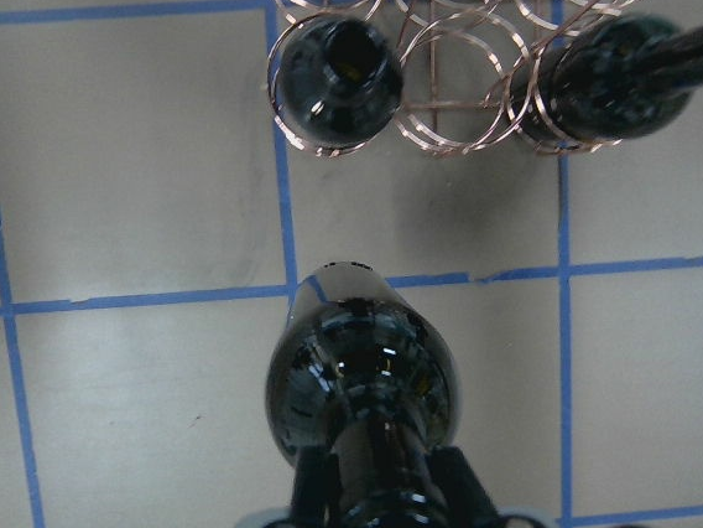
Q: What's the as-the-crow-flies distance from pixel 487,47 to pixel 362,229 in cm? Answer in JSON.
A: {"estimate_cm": 18.1}
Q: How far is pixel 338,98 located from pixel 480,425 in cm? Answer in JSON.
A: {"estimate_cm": 34.0}
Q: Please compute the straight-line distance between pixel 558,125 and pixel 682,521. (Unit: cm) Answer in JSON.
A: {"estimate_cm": 41.1}
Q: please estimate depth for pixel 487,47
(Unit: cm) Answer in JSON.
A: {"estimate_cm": 47.1}
